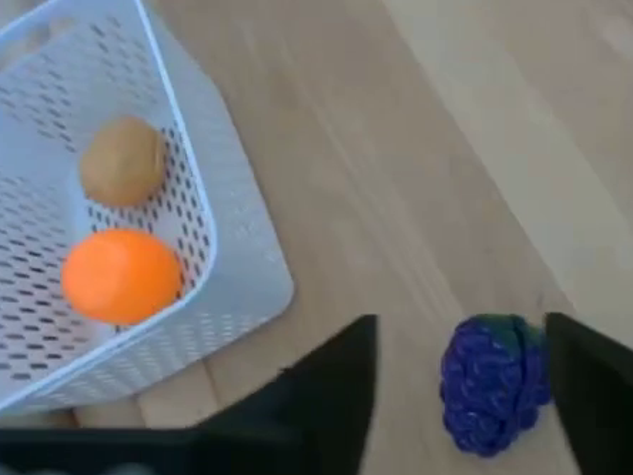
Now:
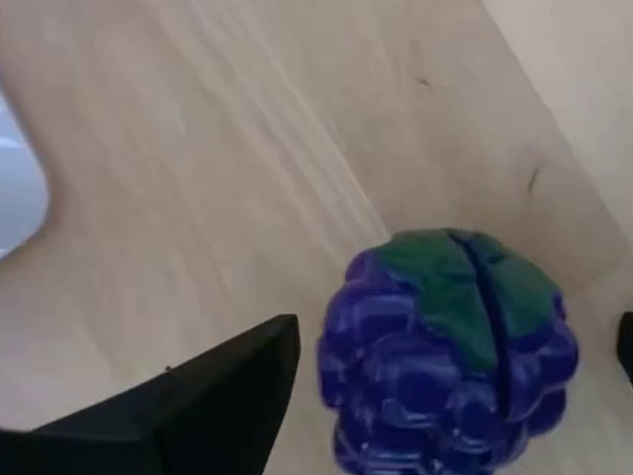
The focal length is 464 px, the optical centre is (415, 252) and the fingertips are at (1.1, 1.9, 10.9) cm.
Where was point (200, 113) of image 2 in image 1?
[375, 256]
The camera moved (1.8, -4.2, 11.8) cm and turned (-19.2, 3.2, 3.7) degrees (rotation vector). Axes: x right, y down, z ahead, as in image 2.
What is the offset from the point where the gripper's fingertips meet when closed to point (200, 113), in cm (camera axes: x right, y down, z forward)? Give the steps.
In image 1: (375, 256)
Lens distortion: small
With the camera's turn undone = (375, 256) rotated by (19.2, -3.2, -3.7) degrees = (341, 98)
Disparity in x = 341 - 200 = 141 px
Pixels from centre = 341 - 415 = -74 px
Depth = (focal length × move right - pixels from centre × move ahead) / disparity = (464 × 1.8 - (-74) × 11.8) / 141 = (835.2 - (-873.2)) / 141 = 1708.4 / 141 = 12.1 cm
Right of the camera = (x - centre x) × depth / focal length = (200 - 415) × 12.1 / 464 = -5.6 cm
Down from the camera = (y - centre y) × depth / focal length = (113 - 252) × 12.1 / 464 = -3.6 cm
Offset = (right, down, depth) - fingertips = (-5.6, -3.6, 12.1) - (1.1, 1.9, 10.9) = (-6.7, -5.5, 1.2) cm
Would closing now pinch that exact spot? no
